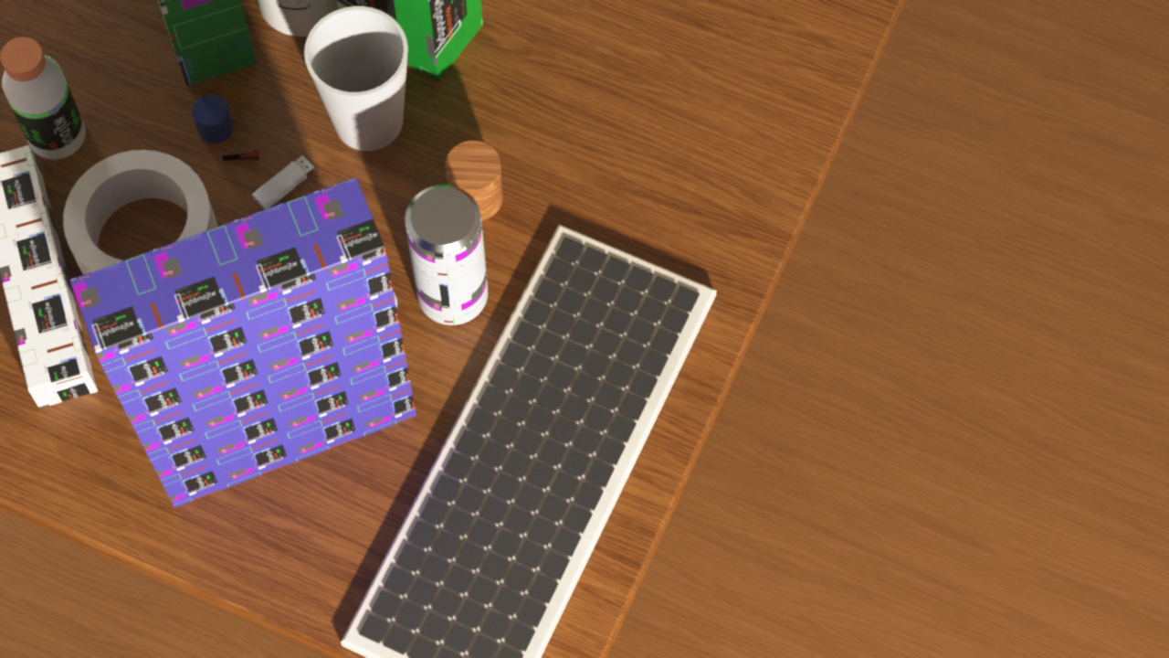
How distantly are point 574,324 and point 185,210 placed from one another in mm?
314

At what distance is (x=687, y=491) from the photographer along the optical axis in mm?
2533

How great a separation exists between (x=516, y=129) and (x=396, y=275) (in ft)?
0.503

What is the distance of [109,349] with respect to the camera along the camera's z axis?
4.443ft

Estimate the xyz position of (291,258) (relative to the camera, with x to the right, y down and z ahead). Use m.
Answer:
(-0.180, -0.043, 1.375)

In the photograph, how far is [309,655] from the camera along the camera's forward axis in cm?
245.7

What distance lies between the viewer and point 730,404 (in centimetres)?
257.5

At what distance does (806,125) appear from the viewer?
1.741m

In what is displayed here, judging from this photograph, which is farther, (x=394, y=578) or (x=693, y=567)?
(x=693, y=567)

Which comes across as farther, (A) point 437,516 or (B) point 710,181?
(B) point 710,181

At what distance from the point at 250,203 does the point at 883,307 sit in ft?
3.596

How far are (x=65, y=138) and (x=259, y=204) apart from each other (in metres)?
0.156

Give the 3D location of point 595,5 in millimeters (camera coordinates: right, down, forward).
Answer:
(8, -258, 1784)

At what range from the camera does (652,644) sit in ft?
8.078

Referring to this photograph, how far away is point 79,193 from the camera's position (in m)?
1.663

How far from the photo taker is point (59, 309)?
64.44 inches

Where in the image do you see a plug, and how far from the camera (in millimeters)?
[282, 183], 1711 millimeters

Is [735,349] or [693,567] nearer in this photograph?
[735,349]

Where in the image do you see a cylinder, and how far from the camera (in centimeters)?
[477, 175], 166.4 centimeters
